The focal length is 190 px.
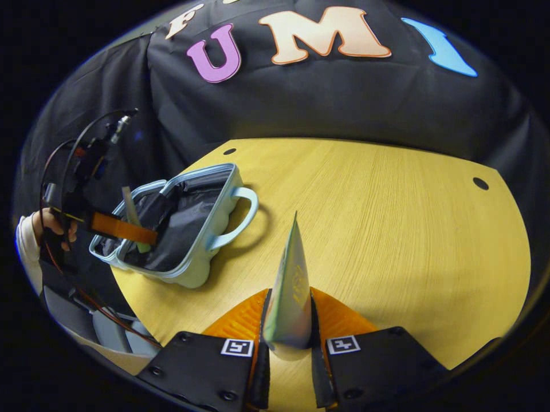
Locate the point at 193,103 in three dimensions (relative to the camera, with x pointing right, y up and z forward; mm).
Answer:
(-388, 546, 667)

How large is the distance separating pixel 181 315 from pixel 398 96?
773 mm

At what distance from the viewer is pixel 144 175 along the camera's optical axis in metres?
0.790

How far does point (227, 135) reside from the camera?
765 millimetres

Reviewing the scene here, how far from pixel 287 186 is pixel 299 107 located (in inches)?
13.06

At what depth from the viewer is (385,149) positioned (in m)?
0.467

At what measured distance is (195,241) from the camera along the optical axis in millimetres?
264

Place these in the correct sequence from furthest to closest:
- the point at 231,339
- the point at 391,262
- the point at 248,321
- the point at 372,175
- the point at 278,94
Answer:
the point at 278,94 > the point at 372,175 > the point at 391,262 > the point at 248,321 > the point at 231,339

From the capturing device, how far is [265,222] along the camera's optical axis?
35.8 cm

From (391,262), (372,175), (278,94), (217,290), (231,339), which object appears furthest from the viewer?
(278,94)

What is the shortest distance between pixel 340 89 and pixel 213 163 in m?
0.532

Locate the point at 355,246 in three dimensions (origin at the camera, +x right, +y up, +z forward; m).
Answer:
(0.128, -0.073, 0.266)

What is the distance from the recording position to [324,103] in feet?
1.542

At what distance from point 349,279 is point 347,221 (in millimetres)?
122

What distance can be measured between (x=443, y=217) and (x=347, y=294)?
25.5 cm

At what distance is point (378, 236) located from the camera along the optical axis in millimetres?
265

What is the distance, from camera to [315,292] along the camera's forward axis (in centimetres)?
12.2

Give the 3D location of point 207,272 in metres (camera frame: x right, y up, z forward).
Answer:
(-0.120, -0.129, 0.283)

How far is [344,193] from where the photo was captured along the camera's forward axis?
0.369m

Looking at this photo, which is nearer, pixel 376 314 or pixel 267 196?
pixel 376 314

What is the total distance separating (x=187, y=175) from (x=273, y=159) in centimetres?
26.7

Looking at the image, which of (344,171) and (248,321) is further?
(344,171)

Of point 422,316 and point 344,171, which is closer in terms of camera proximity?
point 422,316
